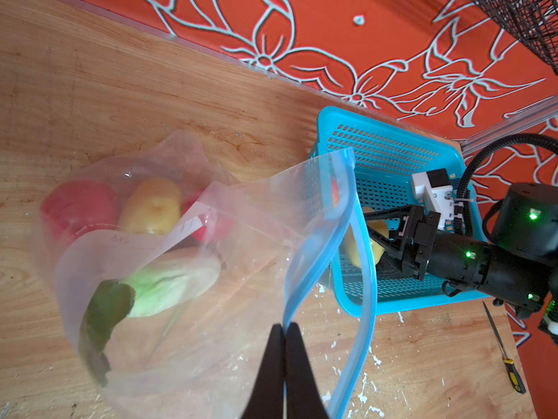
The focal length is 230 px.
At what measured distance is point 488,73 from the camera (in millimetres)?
492

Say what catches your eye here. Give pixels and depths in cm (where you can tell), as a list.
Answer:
- teal basket [396,152]: 44.0 cm
- zipper [365,254]

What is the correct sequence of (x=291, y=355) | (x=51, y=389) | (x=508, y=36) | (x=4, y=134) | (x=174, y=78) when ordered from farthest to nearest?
(x=508, y=36) → (x=174, y=78) → (x=4, y=134) → (x=51, y=389) → (x=291, y=355)

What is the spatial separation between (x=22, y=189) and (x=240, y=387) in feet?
1.04

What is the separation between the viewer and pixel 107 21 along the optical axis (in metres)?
0.33

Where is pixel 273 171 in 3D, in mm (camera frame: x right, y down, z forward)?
(-8, -60, 393)

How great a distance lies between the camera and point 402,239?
0.963 feet

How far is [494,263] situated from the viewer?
0.852 ft

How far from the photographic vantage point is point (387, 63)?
18.08 inches

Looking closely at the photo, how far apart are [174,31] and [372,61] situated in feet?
1.21

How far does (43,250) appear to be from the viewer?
0.25 metres

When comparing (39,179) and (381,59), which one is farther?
(381,59)

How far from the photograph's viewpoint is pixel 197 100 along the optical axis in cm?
36.5

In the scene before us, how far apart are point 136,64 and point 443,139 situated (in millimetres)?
794

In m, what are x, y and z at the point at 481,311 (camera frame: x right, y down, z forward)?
(0.467, 0.219, 0.539)

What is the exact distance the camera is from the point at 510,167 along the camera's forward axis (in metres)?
0.65

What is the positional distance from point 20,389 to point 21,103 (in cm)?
27.6

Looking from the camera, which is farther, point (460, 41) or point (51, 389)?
point (460, 41)
